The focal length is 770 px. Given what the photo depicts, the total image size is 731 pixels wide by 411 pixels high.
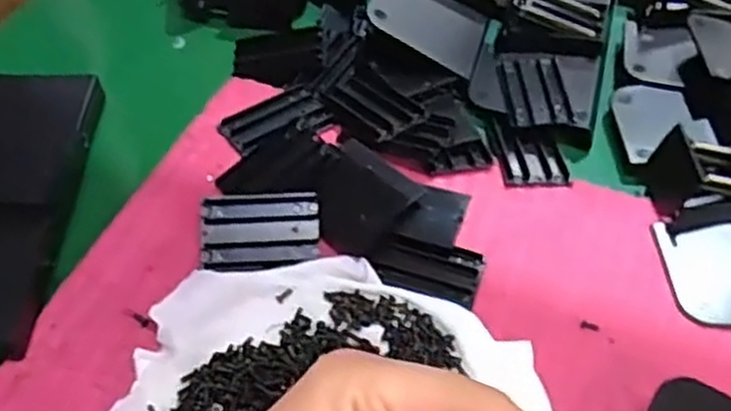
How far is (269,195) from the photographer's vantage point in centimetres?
36.5

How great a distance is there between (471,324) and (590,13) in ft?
0.76

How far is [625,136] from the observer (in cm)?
42.1

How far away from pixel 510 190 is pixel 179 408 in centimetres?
19.5

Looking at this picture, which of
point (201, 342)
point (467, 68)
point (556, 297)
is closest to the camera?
point (201, 342)

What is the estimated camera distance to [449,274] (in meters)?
0.36

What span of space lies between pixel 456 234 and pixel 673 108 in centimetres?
16.0

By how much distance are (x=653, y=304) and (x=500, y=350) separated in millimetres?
80

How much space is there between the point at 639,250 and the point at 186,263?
0.22 meters

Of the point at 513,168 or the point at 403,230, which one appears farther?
the point at 513,168

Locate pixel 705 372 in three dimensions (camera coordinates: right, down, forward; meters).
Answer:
(0.147, 0.072, 0.335)

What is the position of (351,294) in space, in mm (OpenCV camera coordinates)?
(-6, 40, 344)

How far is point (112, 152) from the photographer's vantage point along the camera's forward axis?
1.813 feet

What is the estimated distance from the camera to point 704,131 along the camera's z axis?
0.42 meters

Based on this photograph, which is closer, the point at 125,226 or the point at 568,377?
the point at 568,377

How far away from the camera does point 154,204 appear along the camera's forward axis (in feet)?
1.23

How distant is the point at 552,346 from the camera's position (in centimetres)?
33.9

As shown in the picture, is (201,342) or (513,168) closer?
(201,342)

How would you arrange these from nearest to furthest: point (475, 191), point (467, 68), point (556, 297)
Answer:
point (556, 297)
point (475, 191)
point (467, 68)

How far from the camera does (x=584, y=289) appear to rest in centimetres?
36.0

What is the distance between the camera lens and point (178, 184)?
38.4cm

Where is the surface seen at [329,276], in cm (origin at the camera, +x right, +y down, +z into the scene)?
(-1.6, 3.2, 35.0)

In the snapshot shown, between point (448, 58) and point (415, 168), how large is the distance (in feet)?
0.25
